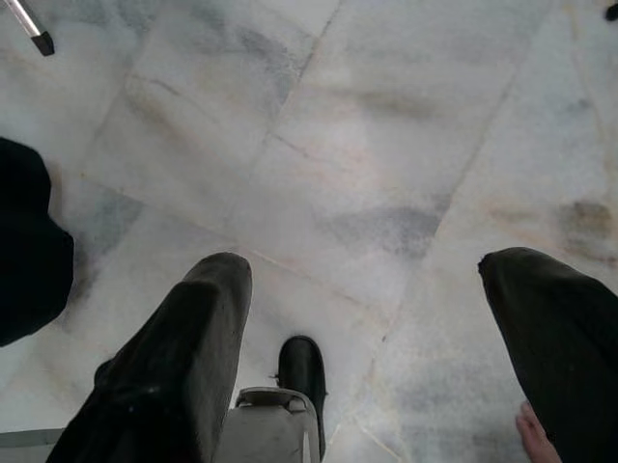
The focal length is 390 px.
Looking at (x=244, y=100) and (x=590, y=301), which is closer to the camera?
(x=590, y=301)

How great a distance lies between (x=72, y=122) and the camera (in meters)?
0.635

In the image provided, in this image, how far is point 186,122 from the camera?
63.6 centimetres

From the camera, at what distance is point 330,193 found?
62.8 cm

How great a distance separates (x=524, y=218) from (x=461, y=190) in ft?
0.375

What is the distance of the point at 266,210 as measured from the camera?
63.0 cm

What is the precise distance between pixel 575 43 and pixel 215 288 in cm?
78.3

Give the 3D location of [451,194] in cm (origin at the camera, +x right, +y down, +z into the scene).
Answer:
(23.1, -5.1, 62.6)

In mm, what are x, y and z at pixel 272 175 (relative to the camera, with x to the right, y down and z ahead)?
(-57, -83, 635)

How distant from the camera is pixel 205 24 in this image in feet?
2.079

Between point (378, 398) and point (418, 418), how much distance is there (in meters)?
0.068

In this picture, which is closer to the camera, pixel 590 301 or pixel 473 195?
pixel 590 301

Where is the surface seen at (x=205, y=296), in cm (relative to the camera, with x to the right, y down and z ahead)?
(-1.9, 1.3, 7.1)

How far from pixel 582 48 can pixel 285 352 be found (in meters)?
0.680

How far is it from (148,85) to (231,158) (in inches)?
7.10

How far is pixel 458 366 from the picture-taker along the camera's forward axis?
0.592 m

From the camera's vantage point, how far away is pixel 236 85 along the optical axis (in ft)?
2.082

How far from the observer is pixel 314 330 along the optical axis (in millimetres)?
618

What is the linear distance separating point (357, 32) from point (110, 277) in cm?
57.0

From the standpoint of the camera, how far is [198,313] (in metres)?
0.067

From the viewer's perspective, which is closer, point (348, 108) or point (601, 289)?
point (601, 289)
